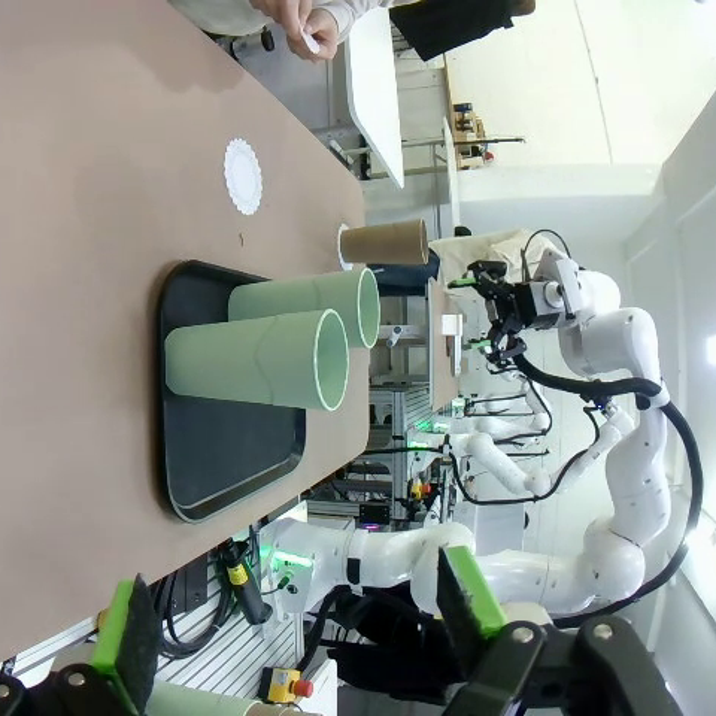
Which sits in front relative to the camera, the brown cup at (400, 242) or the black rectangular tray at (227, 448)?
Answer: The black rectangular tray
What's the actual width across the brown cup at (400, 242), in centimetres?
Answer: About 7.0 centimetres
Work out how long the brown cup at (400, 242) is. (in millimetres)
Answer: About 166 millimetres
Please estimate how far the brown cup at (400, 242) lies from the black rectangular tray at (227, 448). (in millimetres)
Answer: About 539 millimetres
